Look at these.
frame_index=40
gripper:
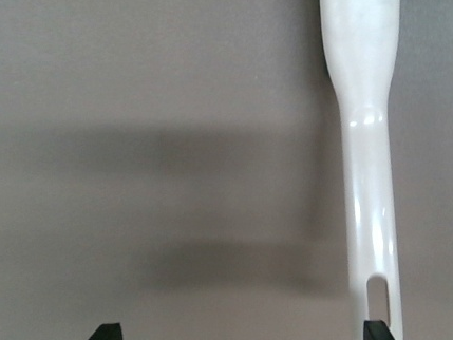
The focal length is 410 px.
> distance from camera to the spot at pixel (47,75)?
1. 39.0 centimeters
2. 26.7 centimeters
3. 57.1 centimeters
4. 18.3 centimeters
2. 26.7 centimeters
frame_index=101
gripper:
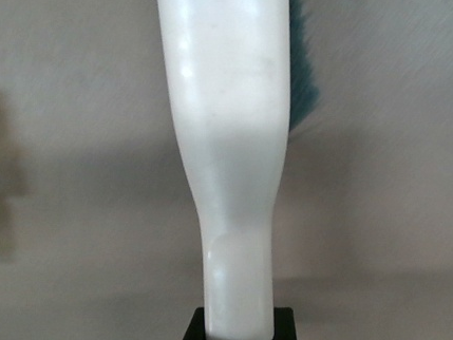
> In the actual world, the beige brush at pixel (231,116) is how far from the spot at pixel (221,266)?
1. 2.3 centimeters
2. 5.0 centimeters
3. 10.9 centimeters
2. 5.0 centimeters
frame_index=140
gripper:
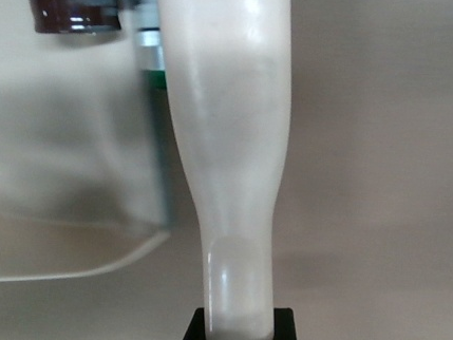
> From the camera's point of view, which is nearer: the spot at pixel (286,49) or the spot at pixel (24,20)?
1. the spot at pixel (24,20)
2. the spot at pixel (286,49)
2. the spot at pixel (286,49)
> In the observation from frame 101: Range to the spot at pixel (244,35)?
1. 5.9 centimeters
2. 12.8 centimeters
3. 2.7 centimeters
2. 12.8 centimeters
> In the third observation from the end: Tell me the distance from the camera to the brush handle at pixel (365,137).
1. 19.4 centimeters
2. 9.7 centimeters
1. 19.4 centimeters
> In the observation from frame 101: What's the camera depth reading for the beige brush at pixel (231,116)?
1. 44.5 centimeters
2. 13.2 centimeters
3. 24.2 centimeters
2. 13.2 centimeters
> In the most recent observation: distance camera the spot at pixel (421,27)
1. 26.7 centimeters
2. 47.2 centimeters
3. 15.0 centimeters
3. 15.0 centimeters
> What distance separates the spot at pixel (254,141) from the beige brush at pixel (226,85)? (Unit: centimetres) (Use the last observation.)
1.9 centimeters
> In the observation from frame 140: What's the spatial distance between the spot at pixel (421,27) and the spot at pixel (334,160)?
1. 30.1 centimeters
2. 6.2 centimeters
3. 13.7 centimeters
2. 6.2 centimeters
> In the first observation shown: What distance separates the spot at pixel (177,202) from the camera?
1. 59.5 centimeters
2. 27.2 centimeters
2. 27.2 centimeters
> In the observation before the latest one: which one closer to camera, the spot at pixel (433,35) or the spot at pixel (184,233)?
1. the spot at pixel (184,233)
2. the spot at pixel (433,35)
2. the spot at pixel (433,35)
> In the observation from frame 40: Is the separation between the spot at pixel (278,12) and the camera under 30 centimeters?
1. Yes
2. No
1. Yes
